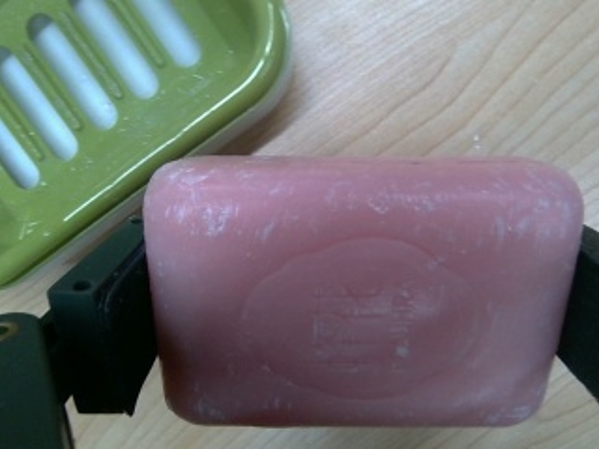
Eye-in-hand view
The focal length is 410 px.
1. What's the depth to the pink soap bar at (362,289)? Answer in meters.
0.069 m
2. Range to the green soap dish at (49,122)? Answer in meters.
0.137 m
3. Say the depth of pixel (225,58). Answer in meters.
0.129 m
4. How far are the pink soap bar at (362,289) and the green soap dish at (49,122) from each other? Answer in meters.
0.125 m
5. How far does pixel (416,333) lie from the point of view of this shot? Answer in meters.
0.072 m
